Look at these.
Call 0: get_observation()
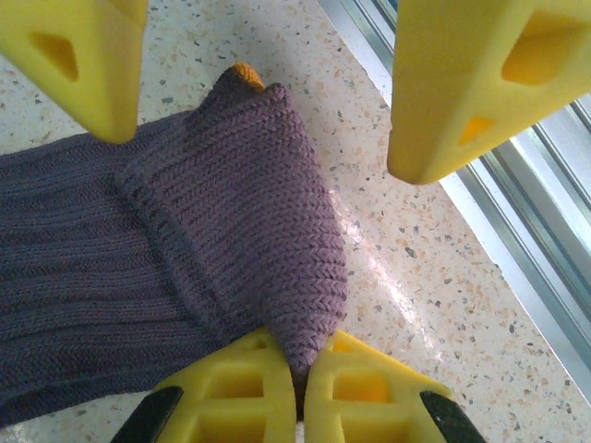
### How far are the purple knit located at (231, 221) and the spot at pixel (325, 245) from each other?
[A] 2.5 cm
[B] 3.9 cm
[A] 2.5 cm

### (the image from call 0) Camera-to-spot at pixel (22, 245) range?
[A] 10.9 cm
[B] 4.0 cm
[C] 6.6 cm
[A] 10.9 cm

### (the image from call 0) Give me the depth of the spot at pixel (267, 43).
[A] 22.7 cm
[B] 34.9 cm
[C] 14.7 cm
[C] 14.7 cm

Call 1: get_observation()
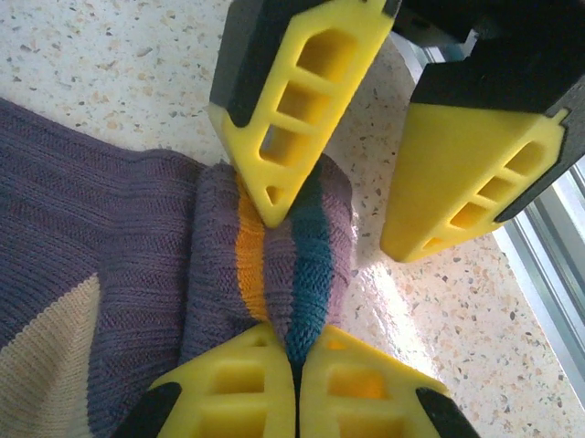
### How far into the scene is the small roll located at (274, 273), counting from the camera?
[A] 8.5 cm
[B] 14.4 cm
[A] 8.5 cm

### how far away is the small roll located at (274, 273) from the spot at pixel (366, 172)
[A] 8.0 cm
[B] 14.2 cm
[A] 8.0 cm

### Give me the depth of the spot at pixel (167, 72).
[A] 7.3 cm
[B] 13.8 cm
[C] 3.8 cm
[B] 13.8 cm

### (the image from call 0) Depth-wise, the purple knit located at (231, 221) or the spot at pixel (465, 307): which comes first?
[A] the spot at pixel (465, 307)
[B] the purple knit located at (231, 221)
[B] the purple knit located at (231, 221)

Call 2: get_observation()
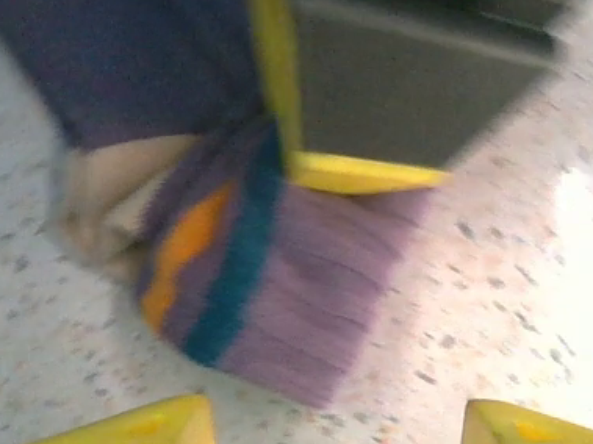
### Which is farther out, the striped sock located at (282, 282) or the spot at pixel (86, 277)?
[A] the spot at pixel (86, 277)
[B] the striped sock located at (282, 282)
[A] the spot at pixel (86, 277)

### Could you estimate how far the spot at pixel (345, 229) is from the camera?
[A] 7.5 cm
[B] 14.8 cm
[B] 14.8 cm

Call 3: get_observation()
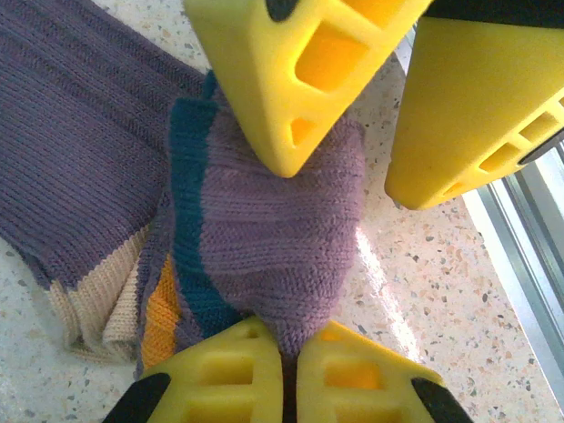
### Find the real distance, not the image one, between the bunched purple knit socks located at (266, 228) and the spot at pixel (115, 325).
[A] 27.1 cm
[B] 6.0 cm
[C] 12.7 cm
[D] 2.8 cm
[B] 6.0 cm

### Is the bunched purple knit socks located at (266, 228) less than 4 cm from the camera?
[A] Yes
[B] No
[B] No

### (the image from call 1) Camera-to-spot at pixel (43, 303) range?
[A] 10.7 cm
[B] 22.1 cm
[A] 10.7 cm

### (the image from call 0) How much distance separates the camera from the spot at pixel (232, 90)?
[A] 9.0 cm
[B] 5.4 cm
[A] 9.0 cm

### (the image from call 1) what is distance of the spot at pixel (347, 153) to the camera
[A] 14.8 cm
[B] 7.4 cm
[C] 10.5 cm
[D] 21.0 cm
[A] 14.8 cm

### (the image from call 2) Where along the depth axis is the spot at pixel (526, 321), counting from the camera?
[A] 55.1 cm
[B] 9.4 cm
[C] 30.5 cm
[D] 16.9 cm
[D] 16.9 cm

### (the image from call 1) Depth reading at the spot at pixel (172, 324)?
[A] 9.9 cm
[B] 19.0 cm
[A] 9.9 cm

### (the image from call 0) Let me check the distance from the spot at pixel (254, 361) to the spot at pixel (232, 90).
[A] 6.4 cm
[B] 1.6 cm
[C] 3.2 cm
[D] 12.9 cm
[A] 6.4 cm

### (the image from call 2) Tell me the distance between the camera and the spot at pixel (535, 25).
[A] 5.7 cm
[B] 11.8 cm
[B] 11.8 cm

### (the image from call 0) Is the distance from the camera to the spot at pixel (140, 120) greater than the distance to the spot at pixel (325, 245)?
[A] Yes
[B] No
[A] Yes

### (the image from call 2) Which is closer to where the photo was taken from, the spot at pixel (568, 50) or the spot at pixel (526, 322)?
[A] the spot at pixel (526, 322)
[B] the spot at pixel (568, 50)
[A] the spot at pixel (526, 322)

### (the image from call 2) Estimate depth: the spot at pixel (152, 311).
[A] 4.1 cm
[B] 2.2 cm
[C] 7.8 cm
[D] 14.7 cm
[D] 14.7 cm

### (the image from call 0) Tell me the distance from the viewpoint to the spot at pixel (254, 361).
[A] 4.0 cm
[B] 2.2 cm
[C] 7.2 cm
[C] 7.2 cm

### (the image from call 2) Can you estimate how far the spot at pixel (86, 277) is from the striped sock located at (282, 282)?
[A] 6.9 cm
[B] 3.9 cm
[A] 6.9 cm

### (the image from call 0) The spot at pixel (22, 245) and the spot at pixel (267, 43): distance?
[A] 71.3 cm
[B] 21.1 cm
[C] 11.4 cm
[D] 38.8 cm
[C] 11.4 cm

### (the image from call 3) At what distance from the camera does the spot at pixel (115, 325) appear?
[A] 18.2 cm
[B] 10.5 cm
[B] 10.5 cm

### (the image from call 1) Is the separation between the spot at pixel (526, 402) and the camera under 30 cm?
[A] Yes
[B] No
[A] Yes

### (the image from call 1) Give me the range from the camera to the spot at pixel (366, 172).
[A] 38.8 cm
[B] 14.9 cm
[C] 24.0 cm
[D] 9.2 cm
[B] 14.9 cm

